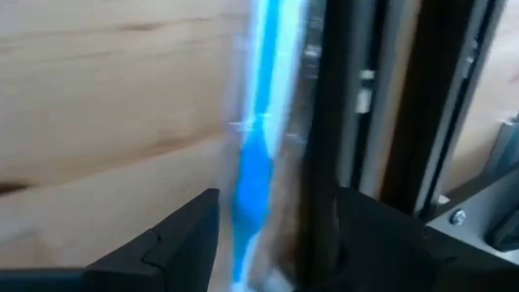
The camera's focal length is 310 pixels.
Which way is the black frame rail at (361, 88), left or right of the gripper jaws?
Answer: My answer: right.
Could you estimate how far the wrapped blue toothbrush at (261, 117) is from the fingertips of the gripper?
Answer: Close to 33 millimetres.
